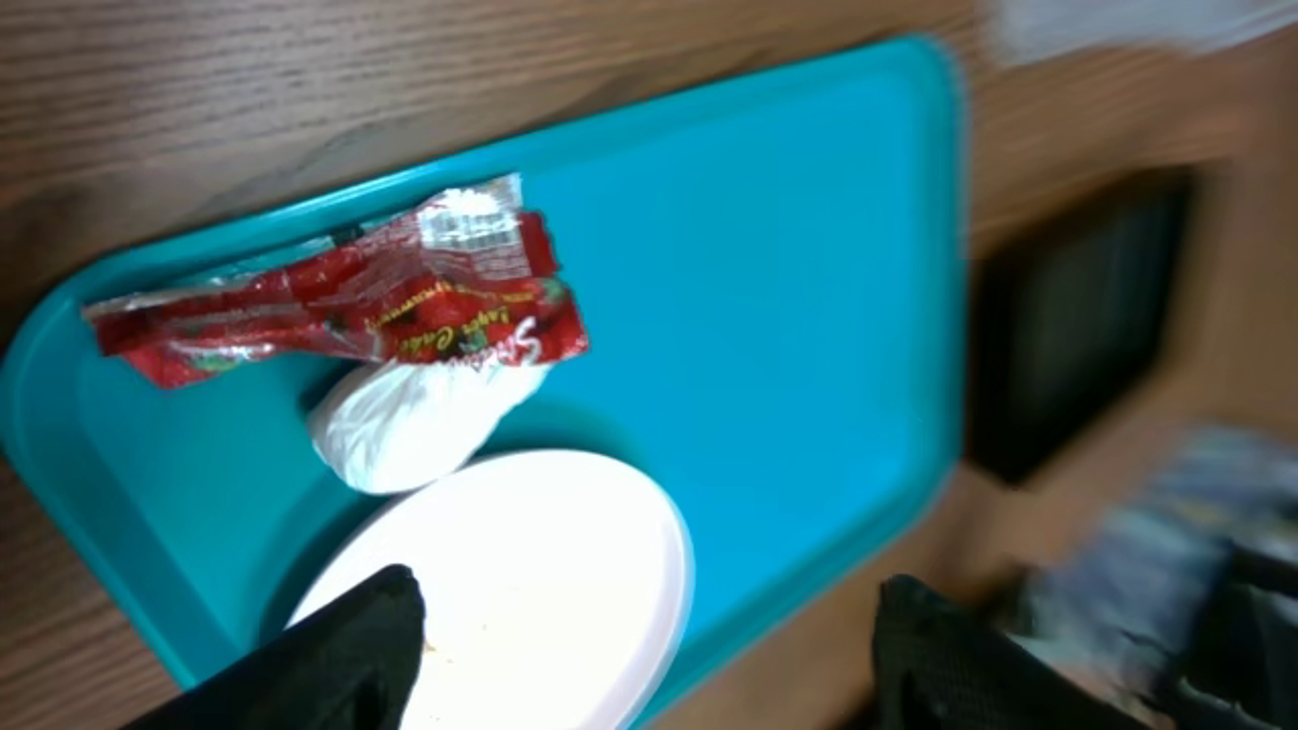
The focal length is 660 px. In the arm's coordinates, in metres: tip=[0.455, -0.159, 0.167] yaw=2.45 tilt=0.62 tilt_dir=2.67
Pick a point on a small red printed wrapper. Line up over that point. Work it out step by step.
Small red printed wrapper: pixel (439, 290)
Where the gripper would land: (398, 359)
Gap right in the picture ≈ 0.017 m
Gap up in the picture ≈ 0.018 m
Picture right, in the arm's axes = (cos(yaw), sin(yaw)) = (cos(2.45), sin(2.45)) = (-0.770, 0.638)
Picture up, in the arm's axes = (-sin(yaw), cos(yaw)) = (-0.638, -0.770)
Move = gap right · picture right + gap up · picture up = 0.017 · (-0.770, 0.638) + 0.018 · (-0.638, -0.770) = (-0.025, -0.003) m
Goal = tip + move = (0.455, -0.159) + (-0.025, -0.003) = (0.430, -0.162) m
Length of the move = √((-0.025)² + (-0.003)²) = 0.025 m
Lined up already (within 0.02 m)? 0.025 ≥ 0.02, so no
